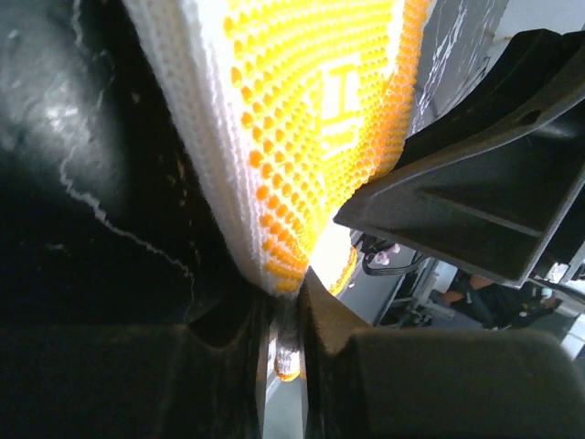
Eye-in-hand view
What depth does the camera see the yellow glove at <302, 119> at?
~9.8 cm.
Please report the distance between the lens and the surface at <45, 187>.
~6.1 cm.
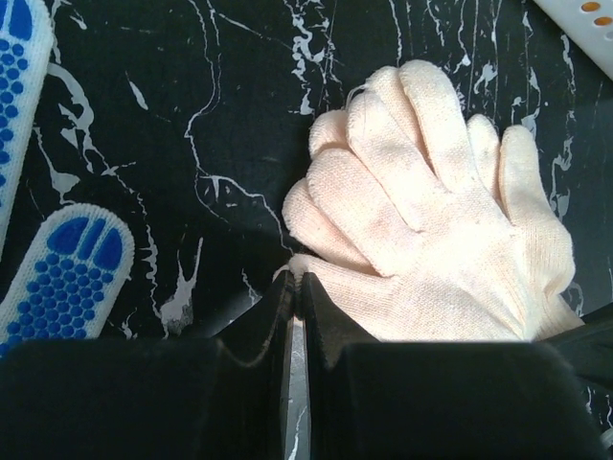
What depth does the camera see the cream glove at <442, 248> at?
~17.9 cm.
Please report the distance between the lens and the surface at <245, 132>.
~15.2 cm.
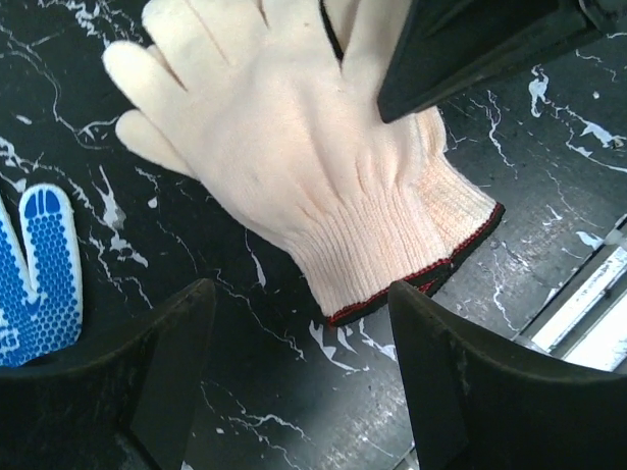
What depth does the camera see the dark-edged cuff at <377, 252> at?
~19.4 cm.
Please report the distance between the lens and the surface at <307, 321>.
~21.8 cm.
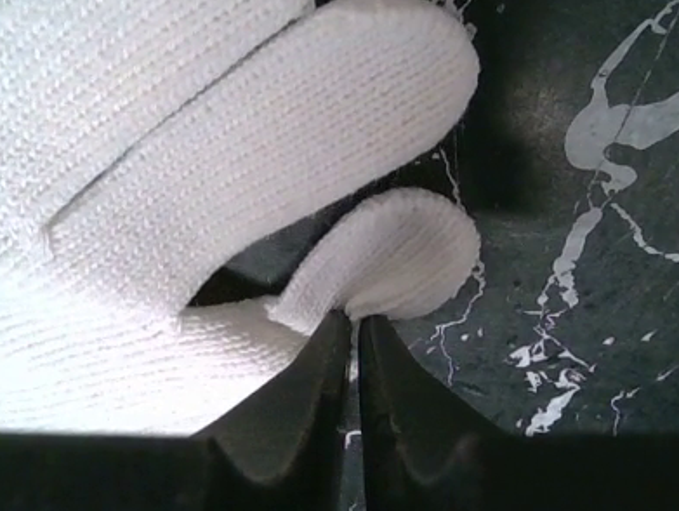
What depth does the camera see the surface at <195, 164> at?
~11.8 cm.
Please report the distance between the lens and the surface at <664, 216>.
~12.6 cm.
